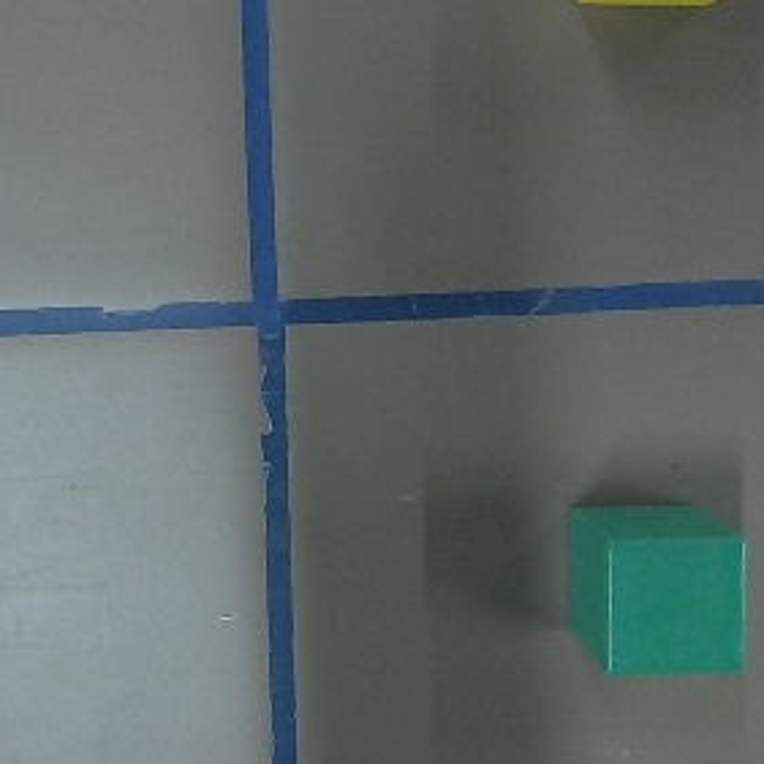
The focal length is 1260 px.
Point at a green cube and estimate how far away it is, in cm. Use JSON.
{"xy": [659, 572], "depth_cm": 44.3}
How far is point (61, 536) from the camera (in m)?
0.492
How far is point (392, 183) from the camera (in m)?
0.473
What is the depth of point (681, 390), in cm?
48.1
